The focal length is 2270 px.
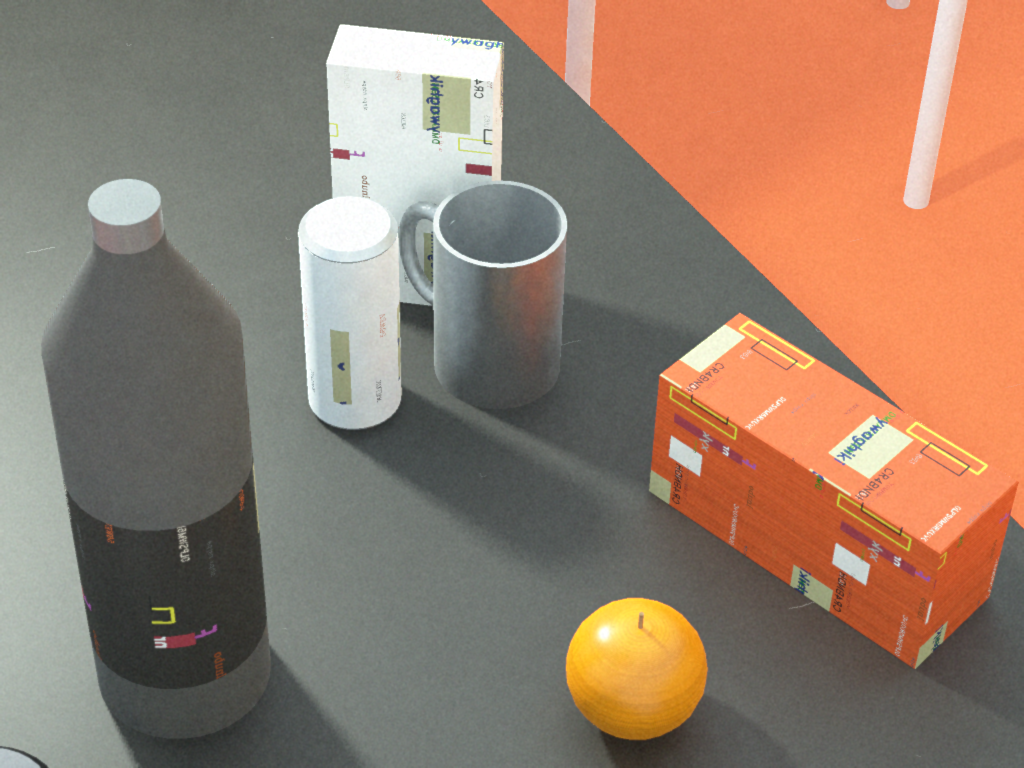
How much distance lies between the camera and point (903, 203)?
2510 millimetres

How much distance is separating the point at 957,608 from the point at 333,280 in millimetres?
369

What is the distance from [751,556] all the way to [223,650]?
29.8cm

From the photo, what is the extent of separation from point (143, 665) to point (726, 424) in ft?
1.055

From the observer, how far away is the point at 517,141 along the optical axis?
1.481m

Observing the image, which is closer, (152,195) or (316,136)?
(152,195)

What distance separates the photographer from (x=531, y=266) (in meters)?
1.234

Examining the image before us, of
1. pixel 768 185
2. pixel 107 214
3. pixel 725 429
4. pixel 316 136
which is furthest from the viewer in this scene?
pixel 768 185

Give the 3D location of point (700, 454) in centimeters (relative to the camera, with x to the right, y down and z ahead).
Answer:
(10.0, 3.7, 120.8)

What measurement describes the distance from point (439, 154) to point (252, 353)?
0.166 metres

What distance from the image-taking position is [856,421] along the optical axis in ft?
3.853

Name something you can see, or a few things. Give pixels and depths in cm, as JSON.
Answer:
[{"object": "box", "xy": [829, 487], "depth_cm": 114.5}]

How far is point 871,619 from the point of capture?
1.178 metres

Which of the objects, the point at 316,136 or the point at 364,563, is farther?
the point at 316,136

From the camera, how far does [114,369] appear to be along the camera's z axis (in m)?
0.967

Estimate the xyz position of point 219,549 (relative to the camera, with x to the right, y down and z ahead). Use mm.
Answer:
(-135, 77, 1052)

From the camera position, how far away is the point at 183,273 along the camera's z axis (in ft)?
3.189

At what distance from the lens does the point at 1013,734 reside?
1.146m
